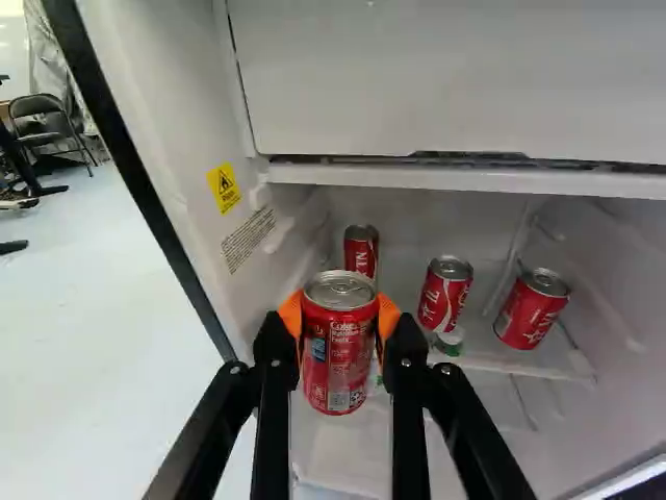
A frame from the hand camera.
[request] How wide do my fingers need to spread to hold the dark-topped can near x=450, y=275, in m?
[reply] 0.057
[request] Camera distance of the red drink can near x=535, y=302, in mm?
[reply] 291
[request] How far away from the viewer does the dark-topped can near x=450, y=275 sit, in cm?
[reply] 32.9
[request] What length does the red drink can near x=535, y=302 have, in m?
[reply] 0.107
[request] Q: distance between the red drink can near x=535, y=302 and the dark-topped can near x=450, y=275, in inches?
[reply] 3.8
